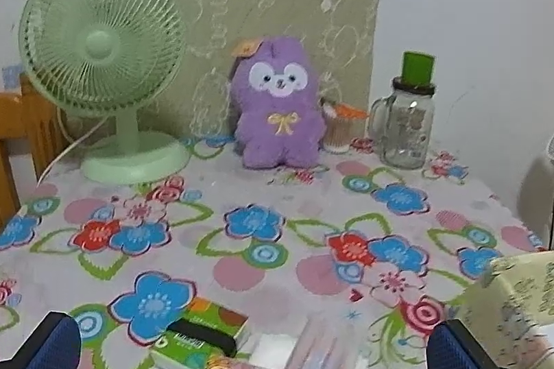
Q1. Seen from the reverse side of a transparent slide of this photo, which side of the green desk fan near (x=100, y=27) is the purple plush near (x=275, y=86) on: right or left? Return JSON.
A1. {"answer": "left"}

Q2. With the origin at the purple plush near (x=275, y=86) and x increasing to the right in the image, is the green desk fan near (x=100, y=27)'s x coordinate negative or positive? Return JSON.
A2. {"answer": "negative"}

